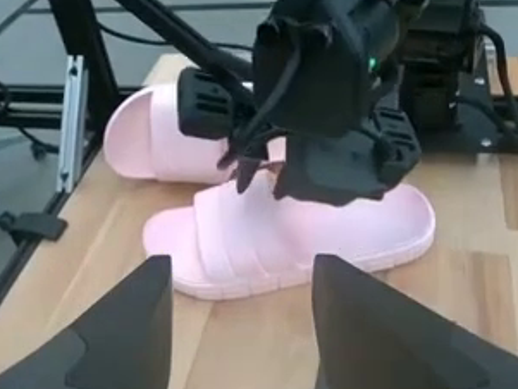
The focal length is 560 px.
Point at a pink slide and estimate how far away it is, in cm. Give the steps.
Position in the image: (241, 241)
Endpoints: (149, 254), (425, 199)
Size in the image = √((425 - 149)² + (254 - 199)²) = 281 px
Actual size ≈ 24.6 cm
Distance = focal length · actual size / size in the image = 560 · 24.6 / 281 = 49.0 cm
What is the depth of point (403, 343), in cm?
7.0
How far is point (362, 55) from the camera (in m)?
0.261
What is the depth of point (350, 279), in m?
0.091
